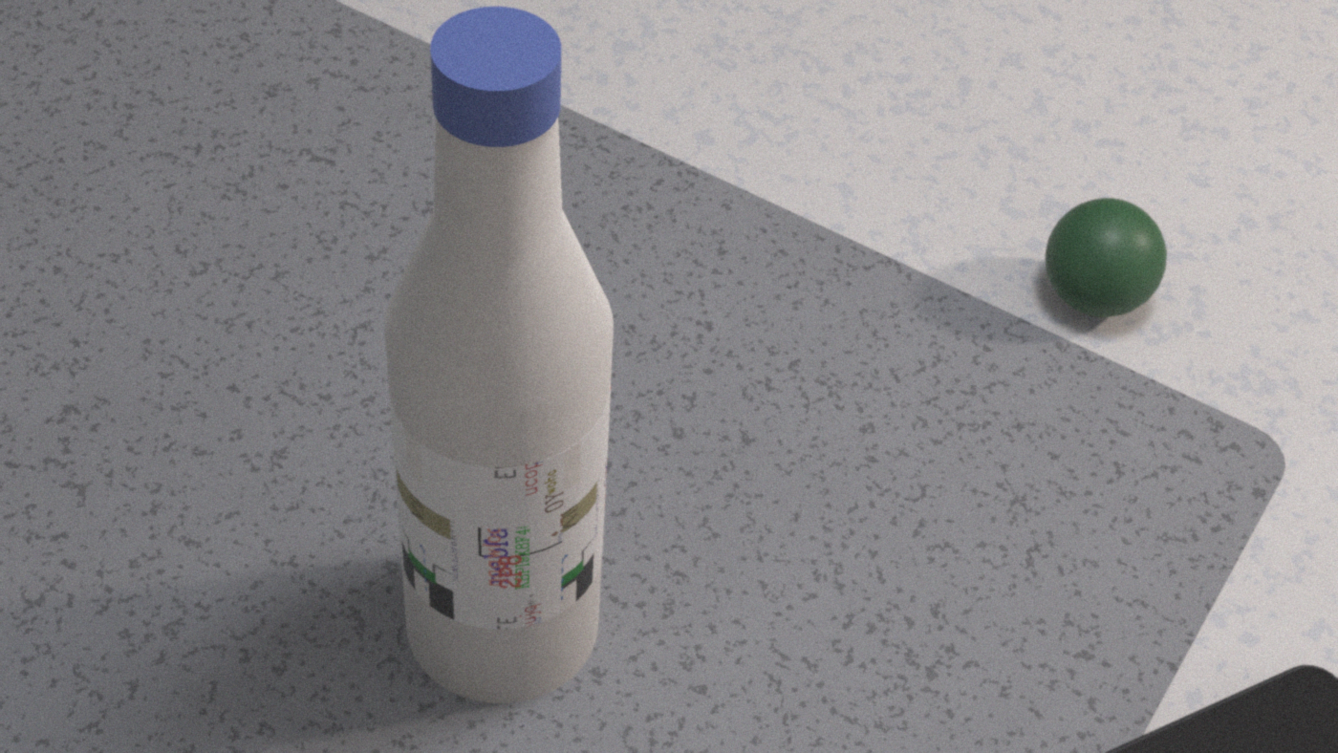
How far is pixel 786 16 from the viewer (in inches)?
33.35

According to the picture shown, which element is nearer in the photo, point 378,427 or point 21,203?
point 378,427

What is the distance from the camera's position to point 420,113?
79.4 centimetres

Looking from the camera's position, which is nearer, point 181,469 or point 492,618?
point 492,618

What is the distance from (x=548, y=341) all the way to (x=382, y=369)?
0.677ft

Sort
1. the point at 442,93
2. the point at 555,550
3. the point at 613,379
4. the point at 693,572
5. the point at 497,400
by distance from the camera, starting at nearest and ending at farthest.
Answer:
the point at 442,93 → the point at 497,400 → the point at 555,550 → the point at 693,572 → the point at 613,379

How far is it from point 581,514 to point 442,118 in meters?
0.141

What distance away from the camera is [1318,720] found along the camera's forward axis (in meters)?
0.622

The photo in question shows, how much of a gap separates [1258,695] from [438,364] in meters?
0.283

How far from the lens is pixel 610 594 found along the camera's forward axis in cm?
64.9

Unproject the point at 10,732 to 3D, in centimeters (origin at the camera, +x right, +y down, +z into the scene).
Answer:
(-19.5, 10.5, 60.5)

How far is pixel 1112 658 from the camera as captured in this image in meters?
0.643

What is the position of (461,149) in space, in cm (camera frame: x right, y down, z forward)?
(-4.8, -5.3, 47.4)

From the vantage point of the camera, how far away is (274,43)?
2.679ft

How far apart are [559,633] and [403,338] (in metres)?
0.124

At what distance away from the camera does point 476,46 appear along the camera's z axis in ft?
1.530

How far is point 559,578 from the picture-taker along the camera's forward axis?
581mm
